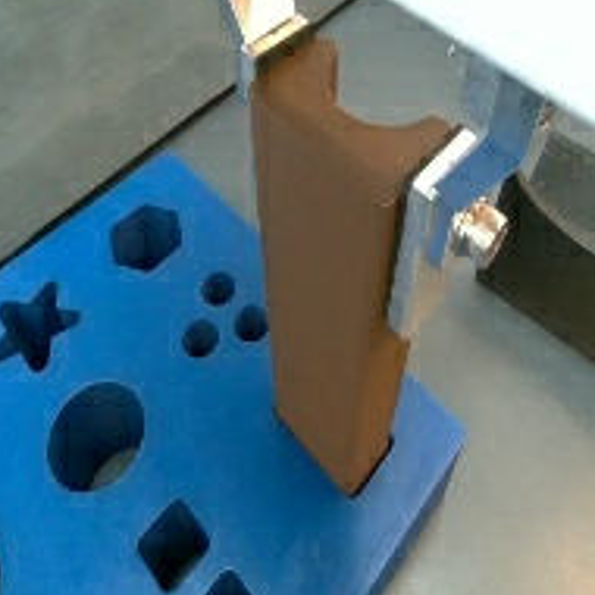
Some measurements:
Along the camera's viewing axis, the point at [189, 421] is 0.229 m out.
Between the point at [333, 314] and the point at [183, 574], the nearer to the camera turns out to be the point at [333, 314].
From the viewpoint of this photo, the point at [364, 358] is 0.148 m away.
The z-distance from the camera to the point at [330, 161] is 0.121 m.
